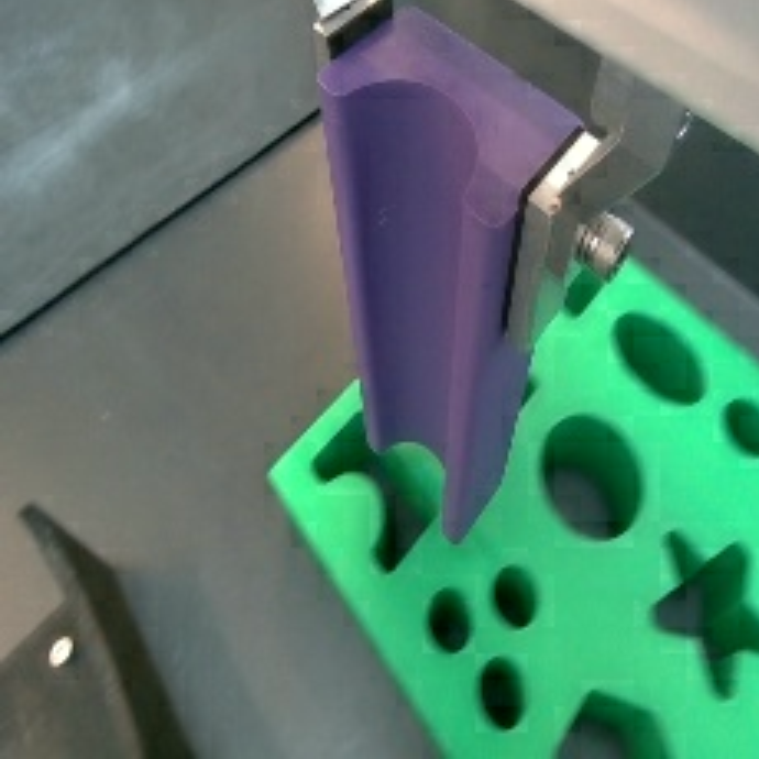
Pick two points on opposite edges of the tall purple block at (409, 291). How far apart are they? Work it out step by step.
True size ≈ 13.0 cm
Edges: (377, 445), (462, 42)
Apparent size = sqrt((462 - 377)^2 + (445 - 42)^2) = 412 px
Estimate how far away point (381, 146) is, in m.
0.130
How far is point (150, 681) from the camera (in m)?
0.251
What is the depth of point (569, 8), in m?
0.081
